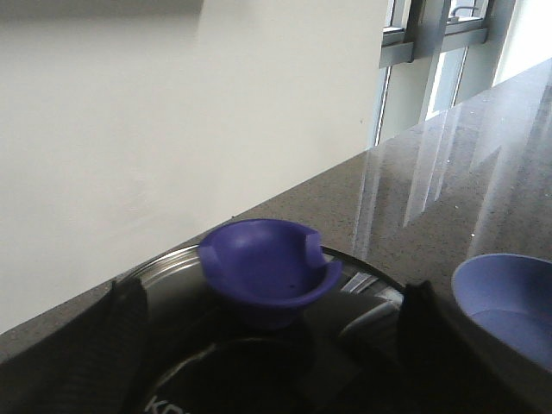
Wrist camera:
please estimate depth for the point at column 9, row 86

The camera is 317 millimeters from the point at column 9, row 86.

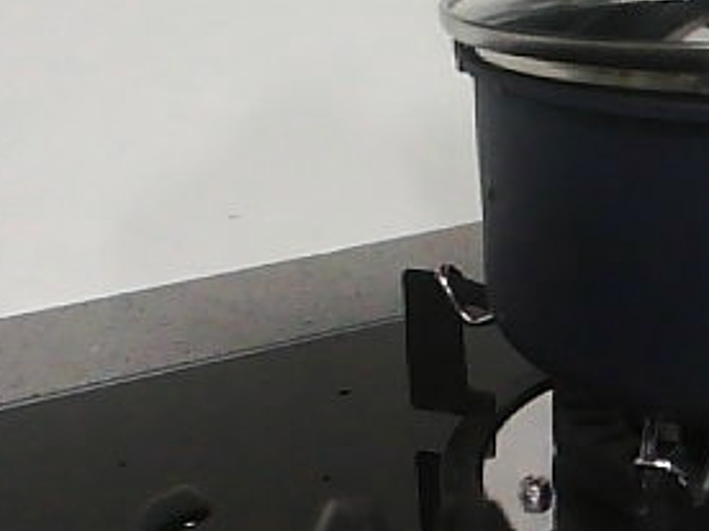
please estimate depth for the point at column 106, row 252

The camera is 573 millimeters from the point at column 106, row 252.

